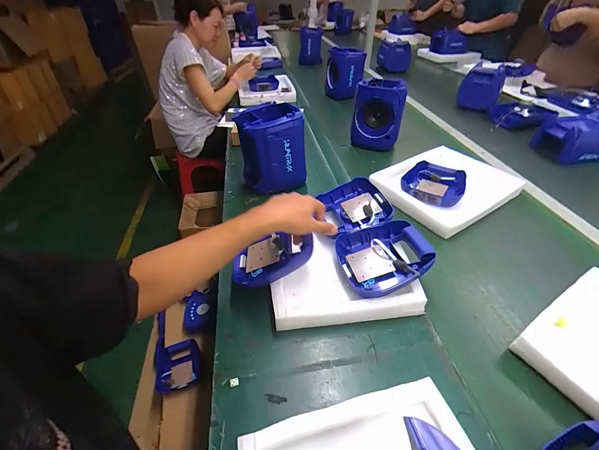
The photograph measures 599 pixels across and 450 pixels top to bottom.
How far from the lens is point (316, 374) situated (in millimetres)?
494

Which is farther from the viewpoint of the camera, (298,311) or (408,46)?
(408,46)

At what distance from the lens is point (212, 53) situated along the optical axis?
169.3 centimetres

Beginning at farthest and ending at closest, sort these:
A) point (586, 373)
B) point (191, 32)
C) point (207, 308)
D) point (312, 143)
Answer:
1. point (191, 32)
2. point (207, 308)
3. point (312, 143)
4. point (586, 373)

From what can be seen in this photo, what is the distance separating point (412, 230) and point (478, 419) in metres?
0.343

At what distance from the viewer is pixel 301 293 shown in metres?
0.597

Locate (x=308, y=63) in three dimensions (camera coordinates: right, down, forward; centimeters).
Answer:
(7.0, -121.9, 225.5)

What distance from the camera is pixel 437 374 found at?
1.611 ft

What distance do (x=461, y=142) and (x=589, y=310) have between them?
30.44 inches

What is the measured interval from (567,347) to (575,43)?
6.782 feet

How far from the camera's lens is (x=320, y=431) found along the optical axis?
1.359ft

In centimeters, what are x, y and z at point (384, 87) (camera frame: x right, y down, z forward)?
(29.1, -47.0, 102.1)

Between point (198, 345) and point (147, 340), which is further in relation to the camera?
point (147, 340)

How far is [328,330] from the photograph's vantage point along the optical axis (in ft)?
1.826

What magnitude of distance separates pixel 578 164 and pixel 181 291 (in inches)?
56.03

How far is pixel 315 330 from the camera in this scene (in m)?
0.560

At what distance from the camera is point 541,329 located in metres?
0.525

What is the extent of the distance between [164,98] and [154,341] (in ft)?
3.892

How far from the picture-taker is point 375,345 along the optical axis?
532 millimetres

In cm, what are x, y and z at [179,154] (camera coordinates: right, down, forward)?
(-70.7, -41.5, 175.2)

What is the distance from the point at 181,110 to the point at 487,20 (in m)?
2.275

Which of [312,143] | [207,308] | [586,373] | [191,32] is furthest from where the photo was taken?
[191,32]

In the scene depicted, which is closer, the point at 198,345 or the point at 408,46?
the point at 198,345
